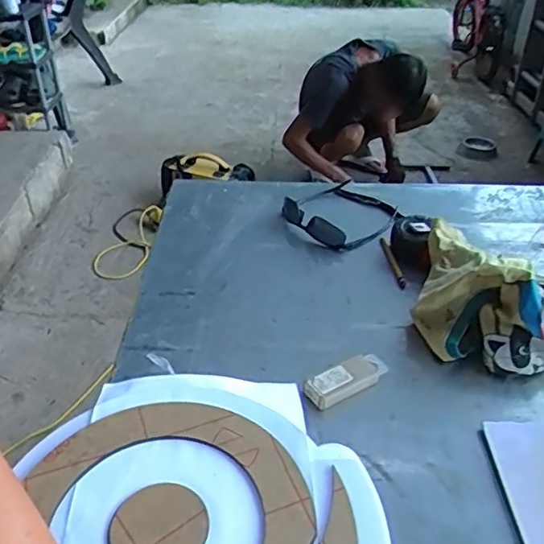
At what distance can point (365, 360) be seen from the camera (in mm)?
649

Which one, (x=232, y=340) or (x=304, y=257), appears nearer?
(x=232, y=340)

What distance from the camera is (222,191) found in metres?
0.973

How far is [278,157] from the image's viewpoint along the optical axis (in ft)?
9.013

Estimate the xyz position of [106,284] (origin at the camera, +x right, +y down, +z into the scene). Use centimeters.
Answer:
(-56.7, 4.3, 199.0)

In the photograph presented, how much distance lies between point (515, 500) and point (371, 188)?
1.907 ft

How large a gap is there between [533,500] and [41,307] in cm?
170.0

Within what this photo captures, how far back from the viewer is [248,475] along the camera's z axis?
47.5cm

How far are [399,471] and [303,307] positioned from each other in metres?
0.249

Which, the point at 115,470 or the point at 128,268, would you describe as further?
the point at 128,268

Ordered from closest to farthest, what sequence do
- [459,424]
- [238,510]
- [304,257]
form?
[238,510] → [459,424] → [304,257]

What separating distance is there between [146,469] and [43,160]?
2121 mm

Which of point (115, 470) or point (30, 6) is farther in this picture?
point (30, 6)

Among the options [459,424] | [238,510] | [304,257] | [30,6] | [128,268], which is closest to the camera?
[238,510]

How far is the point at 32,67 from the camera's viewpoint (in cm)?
243.4

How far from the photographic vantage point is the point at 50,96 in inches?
99.17

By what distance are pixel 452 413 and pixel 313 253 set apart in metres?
0.323

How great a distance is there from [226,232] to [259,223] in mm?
55

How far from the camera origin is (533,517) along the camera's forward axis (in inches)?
20.73

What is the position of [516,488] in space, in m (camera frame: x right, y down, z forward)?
(0.232, 0.205, 0.551)

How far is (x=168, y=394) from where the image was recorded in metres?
0.538

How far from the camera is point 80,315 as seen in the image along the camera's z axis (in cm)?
190.5

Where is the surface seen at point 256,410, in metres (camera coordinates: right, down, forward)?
(-0.014, 0.126, 0.531)
